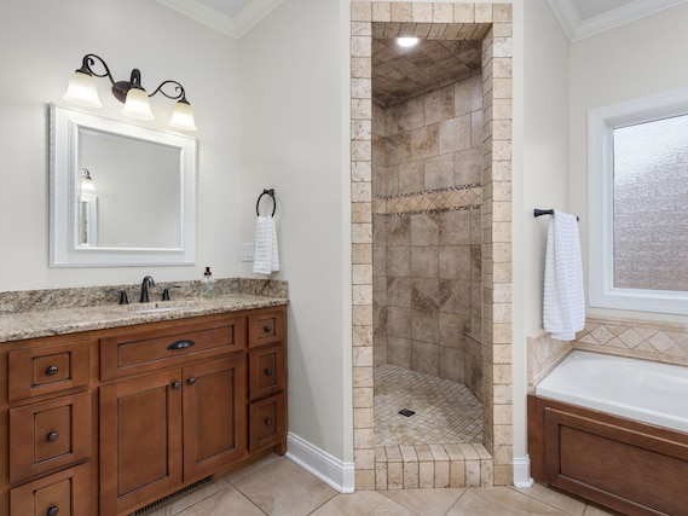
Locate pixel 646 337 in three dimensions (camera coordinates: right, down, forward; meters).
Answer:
(1.87, 0.49, 2.15)

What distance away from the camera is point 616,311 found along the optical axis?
89.8 inches

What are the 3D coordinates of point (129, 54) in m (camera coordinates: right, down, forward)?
(-1.18, -1.12, 1.96)

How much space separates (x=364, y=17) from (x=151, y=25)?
1262mm

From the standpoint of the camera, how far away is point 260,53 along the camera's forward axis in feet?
7.30

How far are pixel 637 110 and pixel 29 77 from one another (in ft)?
10.9

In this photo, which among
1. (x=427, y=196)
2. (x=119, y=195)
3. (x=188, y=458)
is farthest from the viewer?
(x=427, y=196)

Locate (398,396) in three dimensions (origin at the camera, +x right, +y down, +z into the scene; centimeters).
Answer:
(41, 105, 265)

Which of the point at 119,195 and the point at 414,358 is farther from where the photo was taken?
the point at 414,358

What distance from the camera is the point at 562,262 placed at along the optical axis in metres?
1.88

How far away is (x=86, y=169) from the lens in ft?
5.94

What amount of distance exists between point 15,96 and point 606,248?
11.1 feet

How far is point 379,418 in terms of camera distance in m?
2.28

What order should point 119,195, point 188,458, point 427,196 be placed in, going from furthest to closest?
point 427,196
point 119,195
point 188,458

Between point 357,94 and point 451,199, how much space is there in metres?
1.45

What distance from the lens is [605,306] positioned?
2.31 meters

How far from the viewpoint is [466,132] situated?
2805mm

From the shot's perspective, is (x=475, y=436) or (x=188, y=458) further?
(x=475, y=436)

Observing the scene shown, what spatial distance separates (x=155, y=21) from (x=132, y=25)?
5.9 inches

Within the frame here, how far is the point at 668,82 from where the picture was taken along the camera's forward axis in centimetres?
206

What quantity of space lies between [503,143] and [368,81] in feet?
2.41

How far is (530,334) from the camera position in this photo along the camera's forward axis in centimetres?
183

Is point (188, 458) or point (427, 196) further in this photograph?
point (427, 196)
